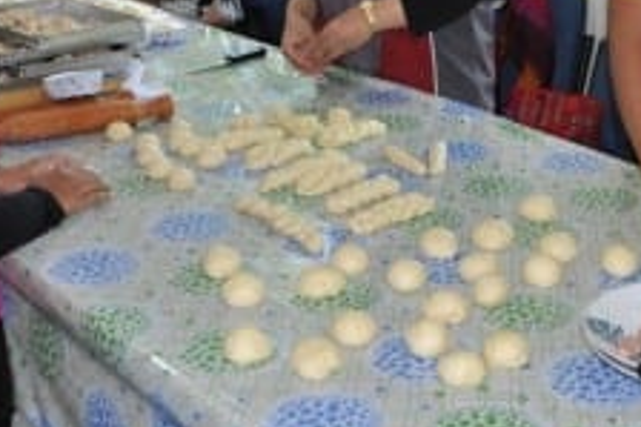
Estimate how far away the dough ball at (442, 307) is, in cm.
133.3
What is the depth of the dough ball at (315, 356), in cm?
121.2
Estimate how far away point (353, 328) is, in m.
1.28
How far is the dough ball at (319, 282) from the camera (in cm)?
139.7
